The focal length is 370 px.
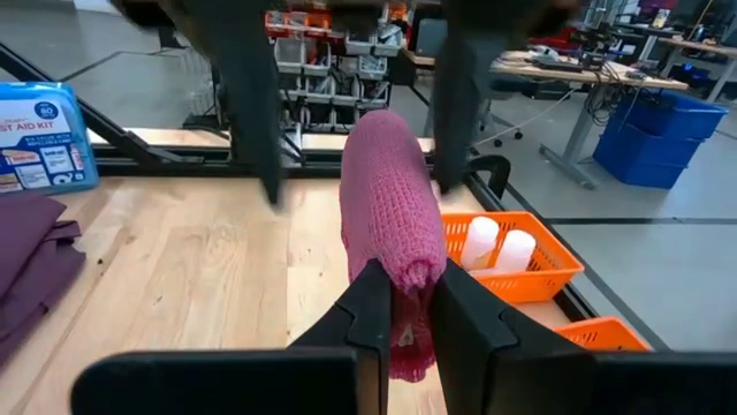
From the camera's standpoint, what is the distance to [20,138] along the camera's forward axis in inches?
17.26

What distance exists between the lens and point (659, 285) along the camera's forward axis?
6.107 feet

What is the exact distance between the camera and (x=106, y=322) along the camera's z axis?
13.22 inches

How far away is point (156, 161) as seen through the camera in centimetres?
54.7

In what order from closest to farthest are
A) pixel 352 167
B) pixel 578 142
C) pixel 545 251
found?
pixel 352 167, pixel 545 251, pixel 578 142

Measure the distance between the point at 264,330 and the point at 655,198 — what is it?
3185 mm

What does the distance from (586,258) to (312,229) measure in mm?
1960

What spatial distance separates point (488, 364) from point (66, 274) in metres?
0.434

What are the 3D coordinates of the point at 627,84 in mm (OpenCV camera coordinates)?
(1801, -892, 2586)

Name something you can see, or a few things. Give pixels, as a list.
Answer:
- orange basket (541,271)

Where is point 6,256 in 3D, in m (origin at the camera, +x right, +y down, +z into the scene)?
(-0.320, 0.039, 0.324)

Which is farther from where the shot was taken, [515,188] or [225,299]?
[515,188]

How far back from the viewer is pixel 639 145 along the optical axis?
2663 mm

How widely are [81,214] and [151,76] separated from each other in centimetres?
356.4

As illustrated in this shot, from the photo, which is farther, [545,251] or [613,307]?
[613,307]

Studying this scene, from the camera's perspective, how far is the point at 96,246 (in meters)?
0.417

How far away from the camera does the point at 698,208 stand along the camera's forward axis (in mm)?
2608

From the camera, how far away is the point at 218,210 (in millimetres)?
504
